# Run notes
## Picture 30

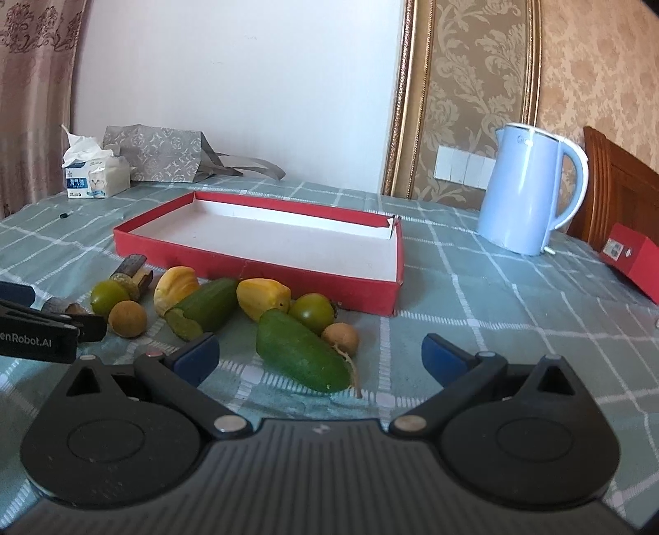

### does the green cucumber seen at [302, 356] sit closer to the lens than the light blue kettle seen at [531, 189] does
Yes.

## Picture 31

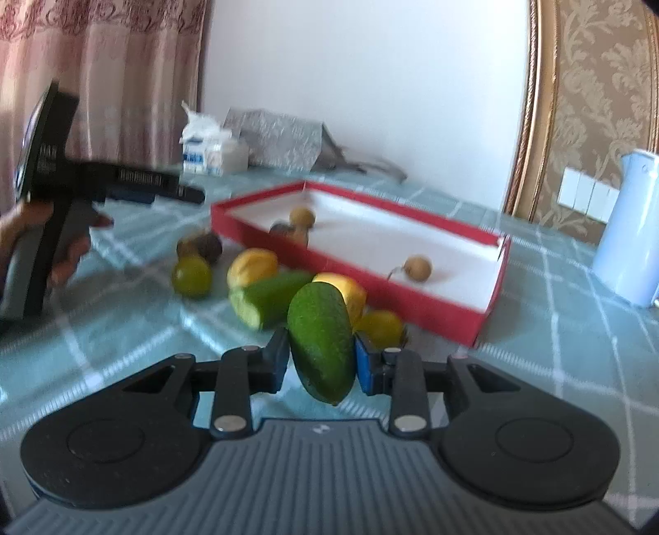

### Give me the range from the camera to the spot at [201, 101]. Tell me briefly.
Depth: 118.2 centimetres.

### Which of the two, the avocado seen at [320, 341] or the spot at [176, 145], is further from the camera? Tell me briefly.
The spot at [176, 145] is further.

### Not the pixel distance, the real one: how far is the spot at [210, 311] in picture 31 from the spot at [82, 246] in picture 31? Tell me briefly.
Estimated: 13.3 centimetres.

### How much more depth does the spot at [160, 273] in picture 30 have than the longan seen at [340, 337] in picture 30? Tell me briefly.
That's about 8.3 centimetres.

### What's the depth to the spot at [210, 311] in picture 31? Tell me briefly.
I'd estimate 23.1 centimetres.

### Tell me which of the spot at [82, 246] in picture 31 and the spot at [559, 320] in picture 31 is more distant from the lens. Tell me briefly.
The spot at [559, 320] in picture 31, by depth.

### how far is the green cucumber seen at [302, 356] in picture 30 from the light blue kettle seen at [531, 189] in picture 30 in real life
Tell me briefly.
The distance is about 50.4 centimetres.

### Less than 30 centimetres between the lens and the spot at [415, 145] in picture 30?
No.

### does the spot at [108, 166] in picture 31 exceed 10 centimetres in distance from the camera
Yes.

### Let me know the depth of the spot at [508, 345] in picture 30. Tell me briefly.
Looks like 24.0 centimetres.

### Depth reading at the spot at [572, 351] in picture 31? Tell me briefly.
Somewhere near 20.4 centimetres.

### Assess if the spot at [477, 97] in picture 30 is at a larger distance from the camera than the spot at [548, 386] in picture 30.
Yes.

